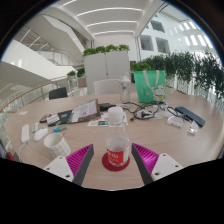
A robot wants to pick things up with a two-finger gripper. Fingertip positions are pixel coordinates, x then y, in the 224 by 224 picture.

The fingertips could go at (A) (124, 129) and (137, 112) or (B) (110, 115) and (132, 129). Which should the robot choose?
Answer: B

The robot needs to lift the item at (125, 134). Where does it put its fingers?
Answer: [[103, 126], [129, 124]]

